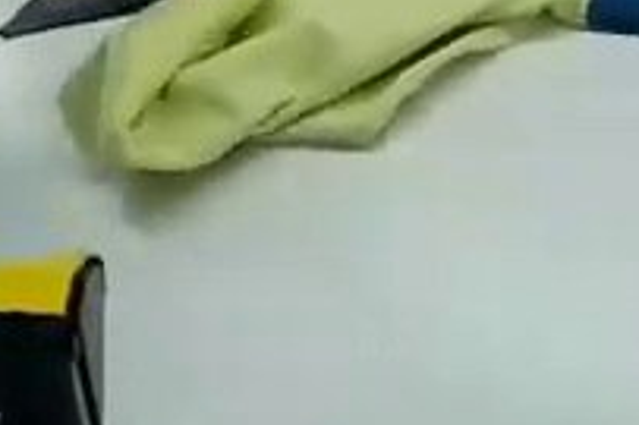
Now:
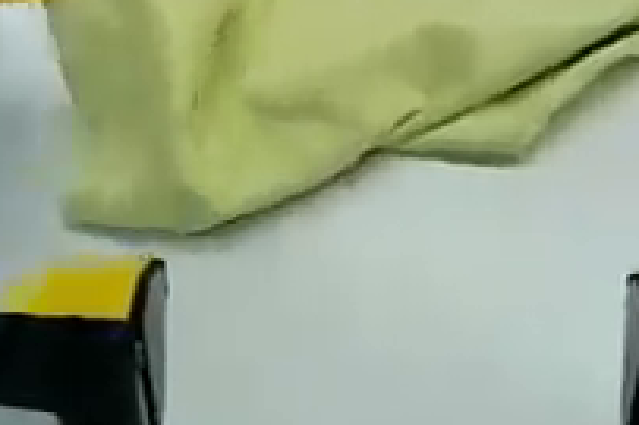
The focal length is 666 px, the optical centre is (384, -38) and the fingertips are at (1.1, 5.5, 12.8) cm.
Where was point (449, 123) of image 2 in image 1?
[311, 116]
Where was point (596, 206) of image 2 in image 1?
[450, 186]
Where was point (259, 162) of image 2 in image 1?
[160, 159]
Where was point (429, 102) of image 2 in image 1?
[299, 98]
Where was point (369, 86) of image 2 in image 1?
[249, 90]
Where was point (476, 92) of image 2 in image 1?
[336, 88]
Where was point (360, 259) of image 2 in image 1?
[241, 234]
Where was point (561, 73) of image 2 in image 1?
[408, 69]
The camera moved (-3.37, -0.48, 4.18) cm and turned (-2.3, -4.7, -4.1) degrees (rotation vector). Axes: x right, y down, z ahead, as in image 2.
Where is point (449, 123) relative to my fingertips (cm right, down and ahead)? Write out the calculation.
In image 1: (311, 116)
Lens distortion: small
With the camera's turn undone = (311, 116) rotated by (2.3, 4.7, 4.1) degrees = (357, 84)
Shift in x = 357 − 449 = -92 px
Pixels from centre = 357 − 384 = -27 px
Depth = (focal length × move right − pixels from centre × move ahead) ÷ shift = (666 × (-3.37) − (-27) × 4.18) ÷ (-92) = (-2244.42 − (-112.86)) ÷ (-92) = -2131.56 ÷ (-92) = 23.2 cm
Right of the camera = (x − centre x) × depth ÷ focal length = (449 − 384) × 23.2 ÷ 666 = 2.3 cm
Down from the camera = (y − centre y) × depth ÷ focal length = (123 − (-38)) × 23.2 ÷ 666 = 5.6 cm
From the fingertips = (right, down, depth) − fingertips = (2.3, 5.6, 23.2) − (1.1, 5.5, 12.8) = (1.2, 0.1, 10.4) cm
Would the fingertips close on that exact spot? no
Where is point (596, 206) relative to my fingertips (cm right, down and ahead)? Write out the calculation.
In image 1: (450, 186)
Lens distortion: too large to triangulate
Estimated depth ≈ 18.5 cm
Right of the camera ≈ 6.4 cm
Down from the camera ≈ 7.4 cm
From the fingertips = (right, down, depth) − fingertips = (6.4, 7.4, 18.5) − (1.1, 5.5, 12.8) = (5.3, 1.9, 5.7) cm
Would the fingertips close on that exact spot? no
